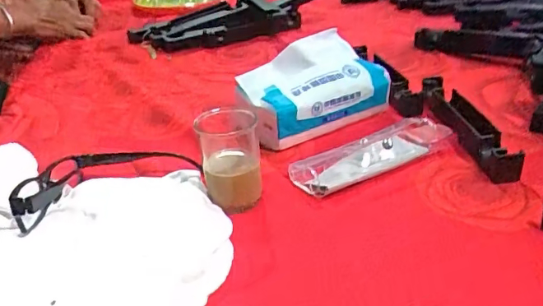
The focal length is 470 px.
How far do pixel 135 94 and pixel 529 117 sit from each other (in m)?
0.496

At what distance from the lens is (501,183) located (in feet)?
1.339

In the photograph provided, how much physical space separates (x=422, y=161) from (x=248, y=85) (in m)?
0.195

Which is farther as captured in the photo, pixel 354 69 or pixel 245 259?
pixel 354 69

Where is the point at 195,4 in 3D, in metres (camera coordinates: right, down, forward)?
(-0.158, -0.309, 0.983)

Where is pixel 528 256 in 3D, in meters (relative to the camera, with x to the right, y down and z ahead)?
(0.182, 0.073, 0.335)

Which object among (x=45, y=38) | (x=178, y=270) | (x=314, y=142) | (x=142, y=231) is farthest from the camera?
(x=45, y=38)

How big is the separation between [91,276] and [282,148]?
0.233 m

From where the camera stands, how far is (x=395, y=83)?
1.773 feet

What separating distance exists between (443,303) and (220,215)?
0.586 ft

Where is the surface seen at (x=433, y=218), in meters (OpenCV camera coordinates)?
(0.129, 0.052, 0.377)

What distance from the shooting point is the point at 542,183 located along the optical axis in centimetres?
40.0

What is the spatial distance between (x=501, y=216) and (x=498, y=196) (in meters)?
0.027

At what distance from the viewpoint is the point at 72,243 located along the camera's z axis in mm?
355

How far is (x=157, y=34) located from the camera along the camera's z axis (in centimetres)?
85.5

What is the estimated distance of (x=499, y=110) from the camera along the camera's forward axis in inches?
20.34

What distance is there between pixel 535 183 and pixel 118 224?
34.7cm

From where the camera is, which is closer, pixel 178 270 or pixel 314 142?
pixel 178 270

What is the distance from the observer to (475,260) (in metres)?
0.333

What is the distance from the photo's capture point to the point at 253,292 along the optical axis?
32.6 cm

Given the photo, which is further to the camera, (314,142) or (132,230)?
(314,142)

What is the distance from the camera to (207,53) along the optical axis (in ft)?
2.692

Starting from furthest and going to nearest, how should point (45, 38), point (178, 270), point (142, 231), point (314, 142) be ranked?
1. point (45, 38)
2. point (314, 142)
3. point (142, 231)
4. point (178, 270)
